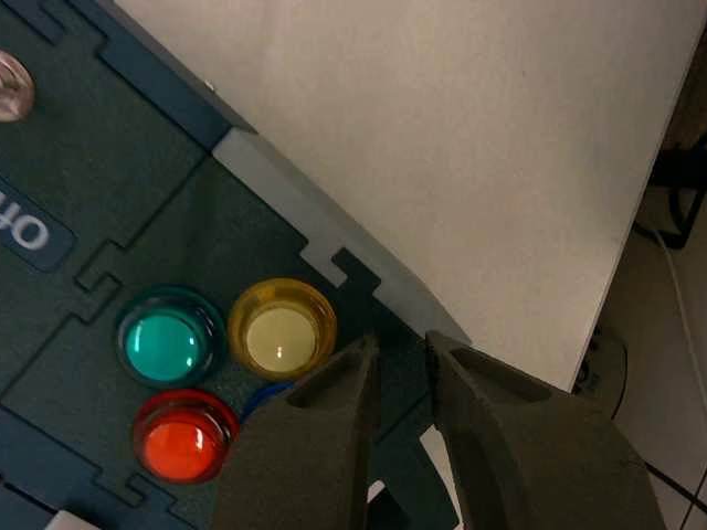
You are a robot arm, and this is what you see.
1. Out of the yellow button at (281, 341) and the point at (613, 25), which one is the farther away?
point at (613, 25)
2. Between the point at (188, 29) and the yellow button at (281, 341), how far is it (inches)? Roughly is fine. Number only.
6
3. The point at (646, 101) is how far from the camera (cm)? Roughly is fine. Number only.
23
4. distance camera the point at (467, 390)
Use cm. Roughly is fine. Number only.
10
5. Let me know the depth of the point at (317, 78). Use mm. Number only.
211
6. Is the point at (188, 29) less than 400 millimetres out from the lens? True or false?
True.
